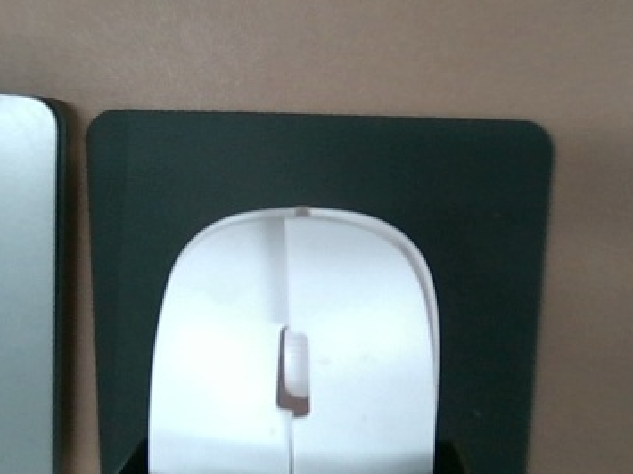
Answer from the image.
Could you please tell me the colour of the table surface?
Light brown

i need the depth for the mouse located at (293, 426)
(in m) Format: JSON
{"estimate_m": 0.131}

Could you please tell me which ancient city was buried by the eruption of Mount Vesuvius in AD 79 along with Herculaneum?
Pompeii

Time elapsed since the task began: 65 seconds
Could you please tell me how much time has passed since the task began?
65 seconds have passed since the task began.

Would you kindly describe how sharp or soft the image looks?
The image looks somewhat soft and grainy.

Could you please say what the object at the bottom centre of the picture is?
It is a computer mouse.

